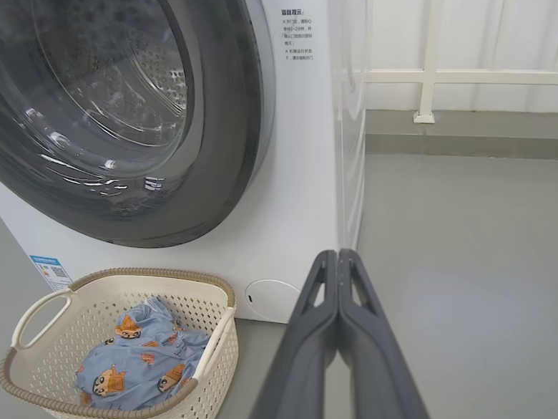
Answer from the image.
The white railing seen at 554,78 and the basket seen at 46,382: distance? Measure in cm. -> 138.6 cm.
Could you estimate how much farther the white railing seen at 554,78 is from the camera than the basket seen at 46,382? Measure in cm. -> 42.7 cm.
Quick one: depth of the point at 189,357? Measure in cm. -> 53.6 cm.
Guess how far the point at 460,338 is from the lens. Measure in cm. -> 54.8 cm.
